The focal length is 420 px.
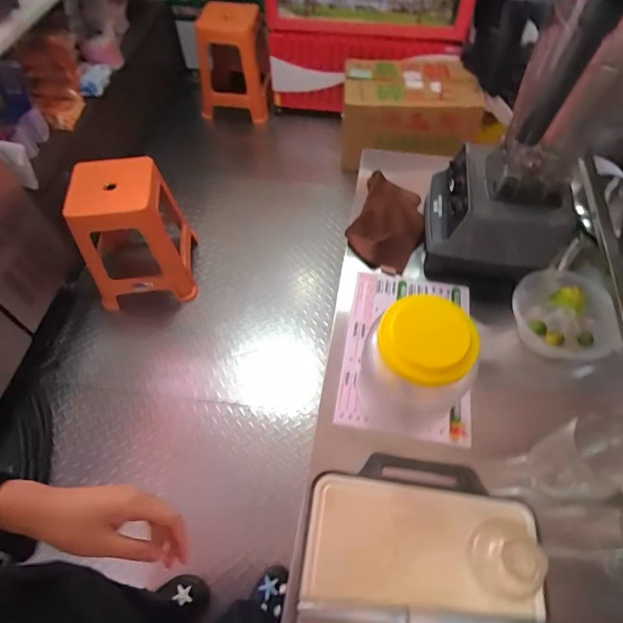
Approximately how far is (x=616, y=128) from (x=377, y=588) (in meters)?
0.981

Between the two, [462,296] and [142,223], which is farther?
[142,223]

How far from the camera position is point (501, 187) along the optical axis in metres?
0.660

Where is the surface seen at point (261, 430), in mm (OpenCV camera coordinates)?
(-169, 404, 1419)

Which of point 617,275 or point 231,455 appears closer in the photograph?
point 617,275

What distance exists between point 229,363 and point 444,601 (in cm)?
113.7

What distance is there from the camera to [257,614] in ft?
3.532

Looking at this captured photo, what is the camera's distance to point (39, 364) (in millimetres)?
1655

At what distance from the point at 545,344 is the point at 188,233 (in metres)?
1.538

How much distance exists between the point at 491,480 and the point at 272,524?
805mm

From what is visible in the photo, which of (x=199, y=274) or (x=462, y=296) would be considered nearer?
(x=462, y=296)

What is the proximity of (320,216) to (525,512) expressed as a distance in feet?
4.986

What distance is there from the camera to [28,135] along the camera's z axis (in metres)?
1.539

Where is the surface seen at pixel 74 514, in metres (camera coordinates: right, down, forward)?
(-0.221, 0.190, 0.391)

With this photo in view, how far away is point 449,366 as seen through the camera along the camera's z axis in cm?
49.2

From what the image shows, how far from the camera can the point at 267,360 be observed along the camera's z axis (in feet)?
5.110

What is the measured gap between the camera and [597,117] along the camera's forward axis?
58.1cm

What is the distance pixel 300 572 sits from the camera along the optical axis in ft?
1.773

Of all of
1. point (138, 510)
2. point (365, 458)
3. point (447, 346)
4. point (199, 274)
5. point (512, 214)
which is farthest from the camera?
point (199, 274)

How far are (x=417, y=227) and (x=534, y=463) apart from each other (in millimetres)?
469

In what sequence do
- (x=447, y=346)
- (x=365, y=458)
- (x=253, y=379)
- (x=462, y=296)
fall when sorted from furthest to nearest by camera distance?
(x=253, y=379)
(x=462, y=296)
(x=365, y=458)
(x=447, y=346)

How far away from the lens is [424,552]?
1.754 feet

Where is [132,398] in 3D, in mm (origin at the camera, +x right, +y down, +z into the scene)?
(-630, 305, 1473)
